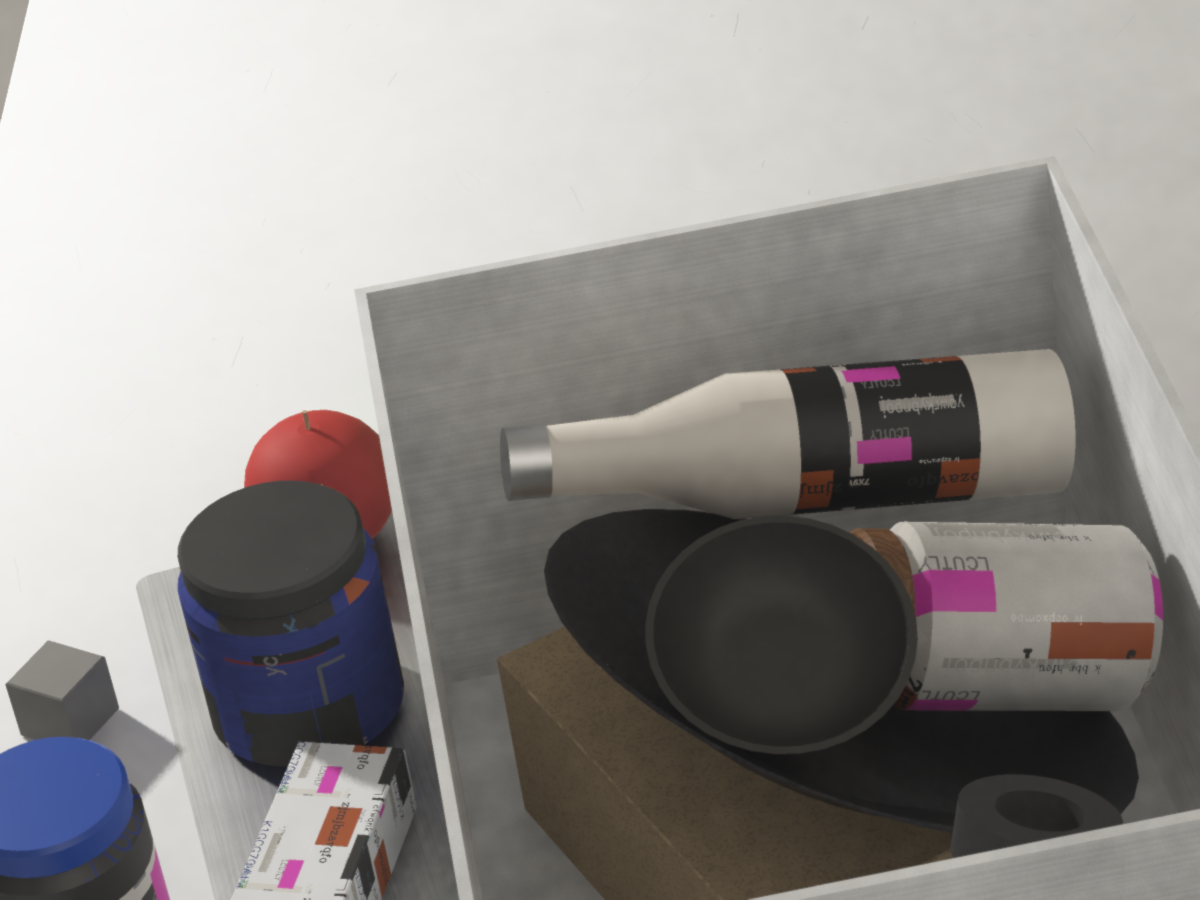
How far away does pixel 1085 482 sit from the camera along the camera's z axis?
144.5cm

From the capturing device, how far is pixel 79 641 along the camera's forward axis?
1.573 m

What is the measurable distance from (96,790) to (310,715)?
14.9cm

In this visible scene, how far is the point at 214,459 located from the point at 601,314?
0.340m

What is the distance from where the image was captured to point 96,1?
2079mm

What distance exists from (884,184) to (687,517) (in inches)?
19.33

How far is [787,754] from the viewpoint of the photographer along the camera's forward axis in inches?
48.43

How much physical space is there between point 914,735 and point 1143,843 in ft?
0.699

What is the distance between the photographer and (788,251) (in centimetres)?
140.1

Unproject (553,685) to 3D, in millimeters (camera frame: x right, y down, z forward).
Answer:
(-19, 97, 1366)

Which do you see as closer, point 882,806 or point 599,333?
point 882,806

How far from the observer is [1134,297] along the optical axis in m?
1.689

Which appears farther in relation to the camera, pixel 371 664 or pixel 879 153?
pixel 879 153

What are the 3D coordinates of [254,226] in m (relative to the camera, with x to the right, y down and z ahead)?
(-0.192, -0.124, 1.846)

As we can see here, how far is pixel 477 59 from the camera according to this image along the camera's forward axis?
196.3 centimetres

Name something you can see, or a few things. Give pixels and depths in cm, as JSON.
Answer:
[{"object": "bottle", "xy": [820, 439], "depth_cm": 133.8}]

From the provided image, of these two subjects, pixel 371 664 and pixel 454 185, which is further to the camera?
pixel 454 185

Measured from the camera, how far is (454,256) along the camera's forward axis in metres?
1.797
